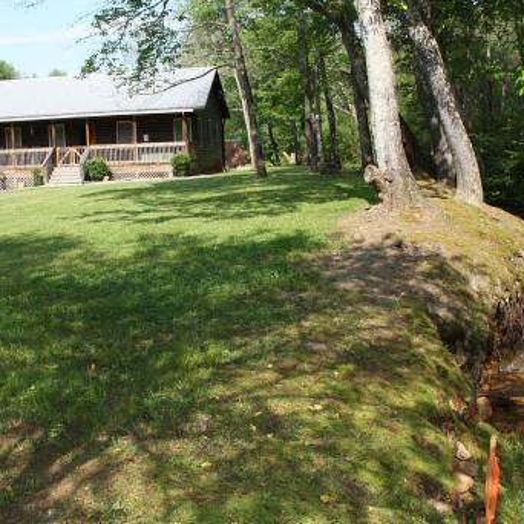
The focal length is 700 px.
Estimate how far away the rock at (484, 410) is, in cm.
549.2
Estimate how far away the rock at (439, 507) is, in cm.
364.5
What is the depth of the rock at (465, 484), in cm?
394.7
